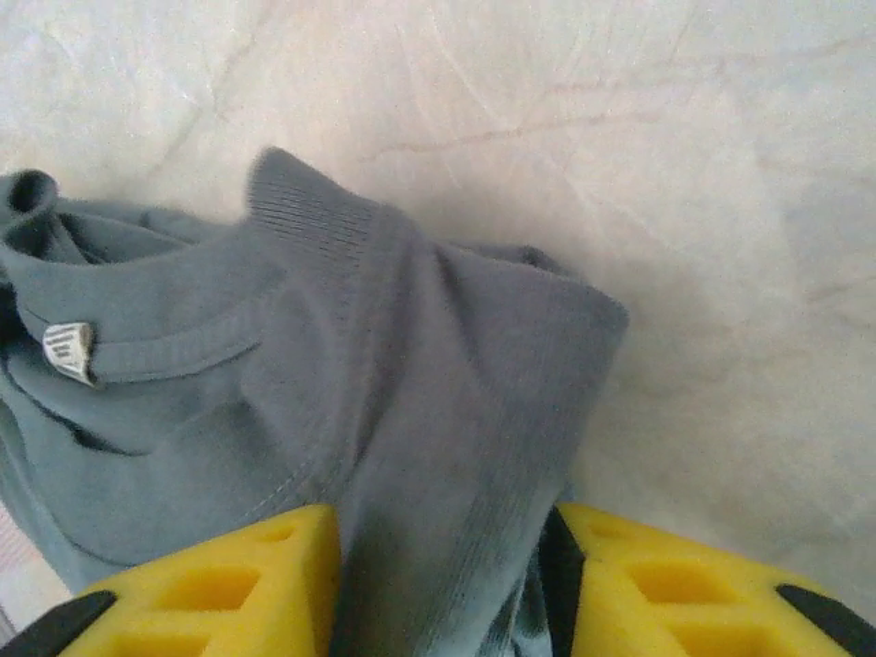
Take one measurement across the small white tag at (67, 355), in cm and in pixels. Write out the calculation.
Real size: about 1.5 cm
Endpoints: (66, 324), (69, 377)
Size in pixels = sqrt((69 - 66)^2 + (377 - 324)^2) = 53 px
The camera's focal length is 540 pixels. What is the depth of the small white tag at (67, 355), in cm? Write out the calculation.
Depth = focal length * real size / size in pixels = 540 * 1.5 / 53 = 15.3 cm
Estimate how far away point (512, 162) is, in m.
0.111
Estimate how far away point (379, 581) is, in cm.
8.7
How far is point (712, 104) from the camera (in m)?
0.087
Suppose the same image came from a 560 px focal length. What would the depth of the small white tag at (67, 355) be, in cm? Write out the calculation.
Depth = focal length * real size / size in pixels = 560 * 1.5 / 53 = 15.8 cm
